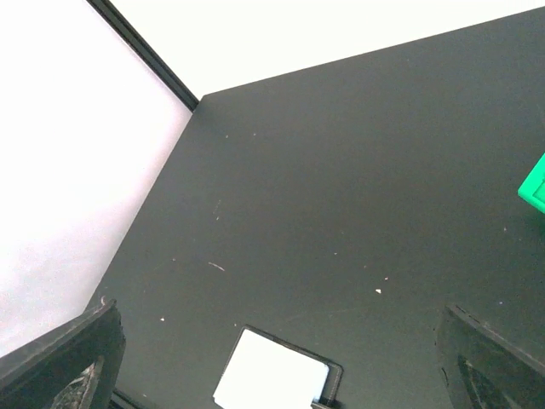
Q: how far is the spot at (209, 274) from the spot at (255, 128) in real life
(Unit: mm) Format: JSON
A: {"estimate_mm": 335}
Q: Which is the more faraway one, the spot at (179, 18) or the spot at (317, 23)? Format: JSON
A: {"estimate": "spot at (179, 18)"}
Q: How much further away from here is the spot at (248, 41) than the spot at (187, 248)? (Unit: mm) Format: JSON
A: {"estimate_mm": 119}
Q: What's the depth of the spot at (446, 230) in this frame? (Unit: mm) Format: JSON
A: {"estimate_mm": 396}
